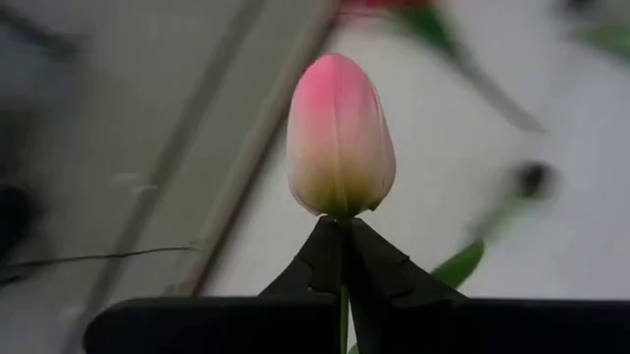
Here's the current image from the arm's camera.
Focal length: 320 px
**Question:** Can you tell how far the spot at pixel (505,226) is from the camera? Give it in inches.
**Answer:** 14.2 in.

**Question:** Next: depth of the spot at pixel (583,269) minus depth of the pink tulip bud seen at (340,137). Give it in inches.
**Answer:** 9.0 in.

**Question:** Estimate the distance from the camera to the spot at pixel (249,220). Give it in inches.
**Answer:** 18.5 in.

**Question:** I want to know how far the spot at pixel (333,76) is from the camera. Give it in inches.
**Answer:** 3.9 in.

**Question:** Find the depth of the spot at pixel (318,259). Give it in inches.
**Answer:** 2.9 in.

